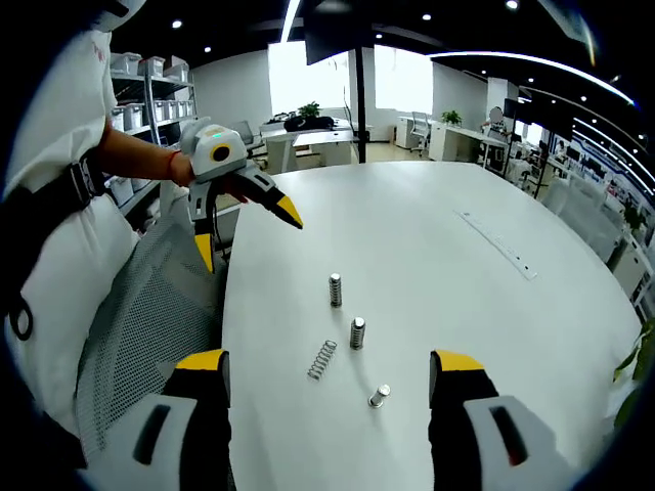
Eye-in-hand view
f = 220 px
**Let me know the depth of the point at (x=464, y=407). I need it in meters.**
0.07 m

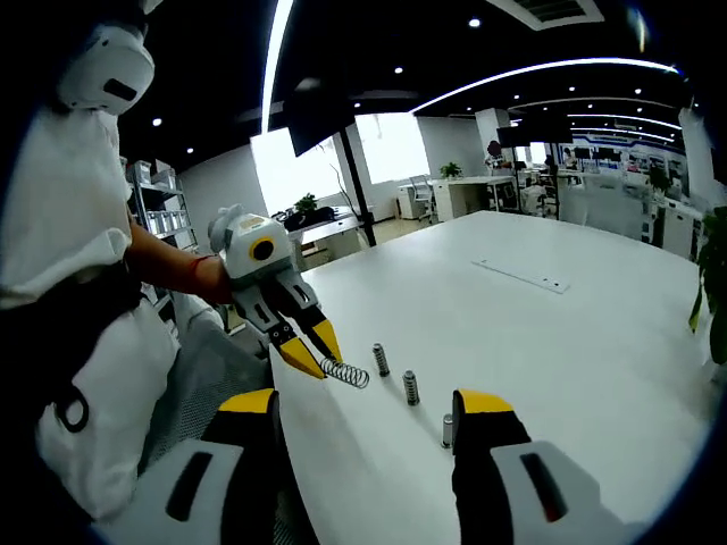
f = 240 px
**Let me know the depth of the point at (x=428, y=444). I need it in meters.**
0.22 m

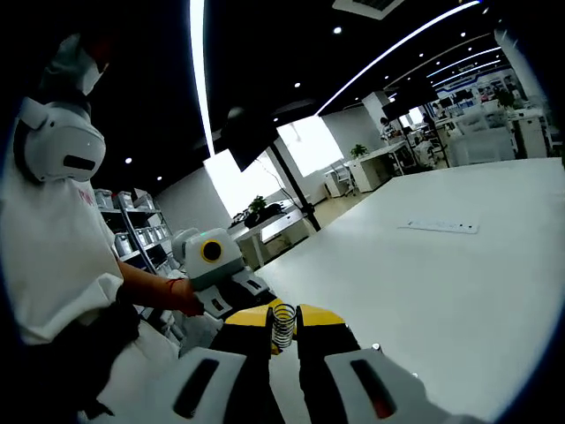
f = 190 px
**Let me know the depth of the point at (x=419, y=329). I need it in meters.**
0.21 m

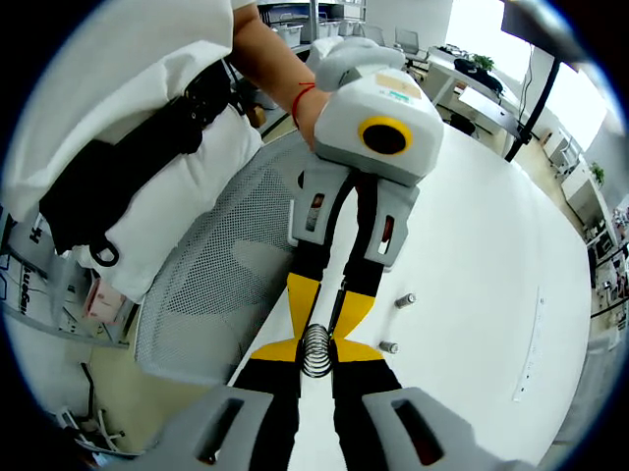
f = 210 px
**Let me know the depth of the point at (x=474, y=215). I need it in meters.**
0.38 m

